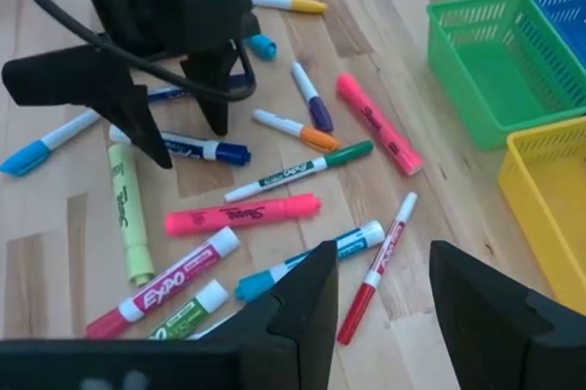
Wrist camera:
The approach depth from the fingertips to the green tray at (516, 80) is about 33.1 centimetres.
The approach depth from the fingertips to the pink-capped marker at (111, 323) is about 12.2 centimetres.
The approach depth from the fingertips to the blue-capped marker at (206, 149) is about 23.2 centimetres.
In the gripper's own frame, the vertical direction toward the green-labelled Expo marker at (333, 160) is down.
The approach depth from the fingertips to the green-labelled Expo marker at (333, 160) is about 23.6 centimetres.
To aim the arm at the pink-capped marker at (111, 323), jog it 17.2 centimetres left and 12.9 centimetres down.
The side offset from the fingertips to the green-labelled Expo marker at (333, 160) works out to 2.1 centimetres left.
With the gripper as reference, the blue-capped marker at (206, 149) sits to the left.
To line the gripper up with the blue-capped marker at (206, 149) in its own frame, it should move 13.1 centimetres left and 3.4 centimetres down.
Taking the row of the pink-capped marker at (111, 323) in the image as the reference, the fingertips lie above it.
